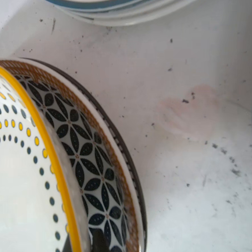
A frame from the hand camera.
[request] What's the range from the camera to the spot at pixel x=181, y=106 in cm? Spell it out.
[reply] Fourteen centimetres.
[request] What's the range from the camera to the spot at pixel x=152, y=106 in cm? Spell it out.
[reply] Fourteen centimetres.
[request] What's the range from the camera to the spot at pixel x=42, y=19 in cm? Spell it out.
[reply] Sixteen centimetres.
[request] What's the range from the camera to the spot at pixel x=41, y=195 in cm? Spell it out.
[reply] Thirteen centimetres.
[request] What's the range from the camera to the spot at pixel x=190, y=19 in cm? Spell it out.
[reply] Thirteen centimetres.
